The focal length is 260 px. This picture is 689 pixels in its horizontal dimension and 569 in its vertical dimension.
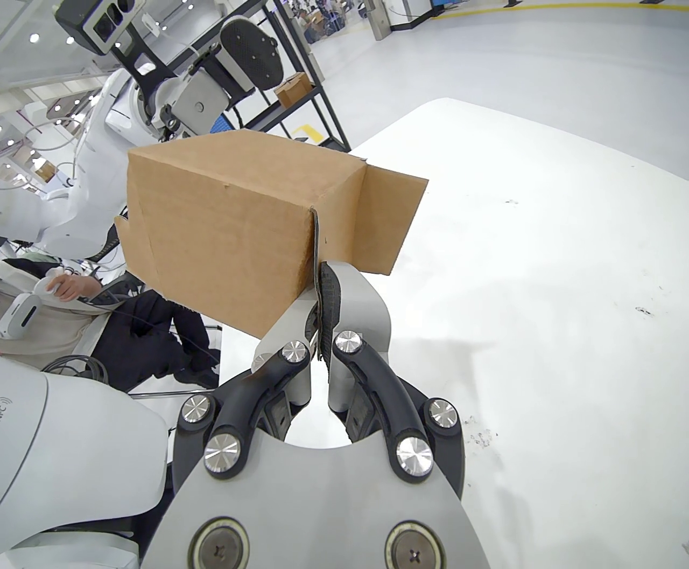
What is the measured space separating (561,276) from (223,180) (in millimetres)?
295

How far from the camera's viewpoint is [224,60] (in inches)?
8.49

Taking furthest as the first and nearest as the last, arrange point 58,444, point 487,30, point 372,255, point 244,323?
1. point 487,30
2. point 58,444
3. point 372,255
4. point 244,323

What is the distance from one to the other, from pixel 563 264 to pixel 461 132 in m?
0.315

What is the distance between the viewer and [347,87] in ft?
9.996

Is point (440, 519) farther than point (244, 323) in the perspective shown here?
No

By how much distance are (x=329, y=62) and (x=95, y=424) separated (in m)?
4.725

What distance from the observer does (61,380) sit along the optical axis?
1.043ft

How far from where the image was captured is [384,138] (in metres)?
0.570

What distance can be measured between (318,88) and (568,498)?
55.42 inches

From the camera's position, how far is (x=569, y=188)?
27.7 centimetres

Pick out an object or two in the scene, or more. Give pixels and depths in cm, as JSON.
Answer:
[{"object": "carton", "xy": [226, 220], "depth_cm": 11.6}]

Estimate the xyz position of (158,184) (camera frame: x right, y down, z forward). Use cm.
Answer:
(-8.2, -4.1, 11.9)

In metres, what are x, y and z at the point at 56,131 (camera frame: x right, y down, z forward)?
(-3.750, -1.903, 3.232)

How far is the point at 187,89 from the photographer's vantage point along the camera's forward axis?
0.226 meters

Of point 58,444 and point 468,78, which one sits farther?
point 468,78

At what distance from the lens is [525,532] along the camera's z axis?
149mm

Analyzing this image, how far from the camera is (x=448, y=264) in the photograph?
30.4 centimetres
